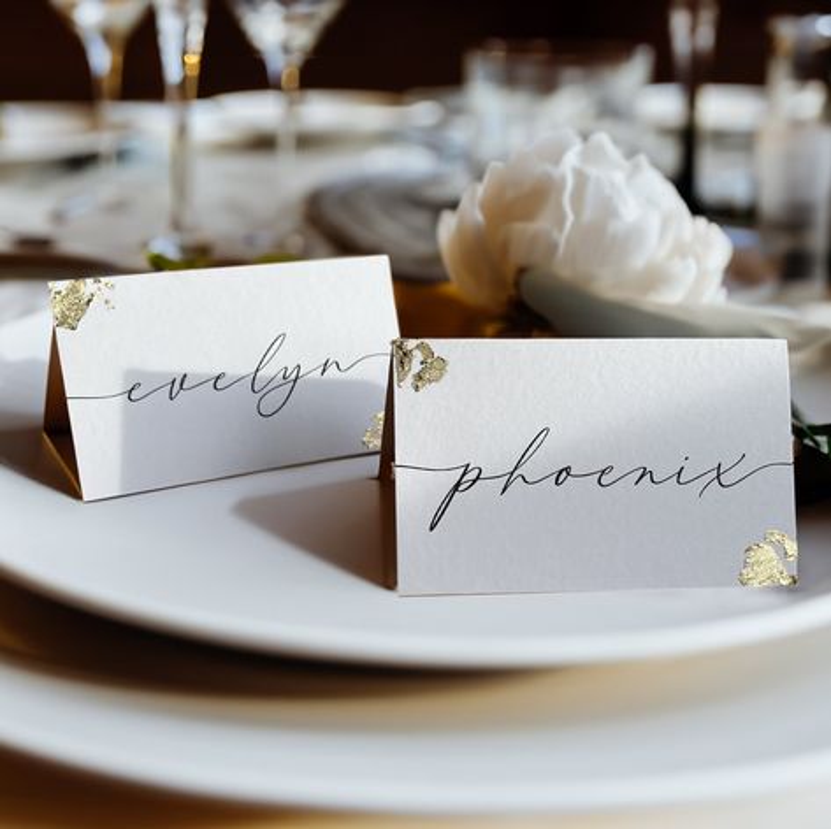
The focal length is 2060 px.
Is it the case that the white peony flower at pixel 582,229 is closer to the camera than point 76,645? No
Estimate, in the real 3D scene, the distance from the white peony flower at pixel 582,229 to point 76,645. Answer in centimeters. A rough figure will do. Roughly 22 cm
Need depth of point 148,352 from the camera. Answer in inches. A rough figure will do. Roughly 22 in
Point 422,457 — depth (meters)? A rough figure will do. Roughly 0.50 m
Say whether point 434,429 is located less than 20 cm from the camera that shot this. No
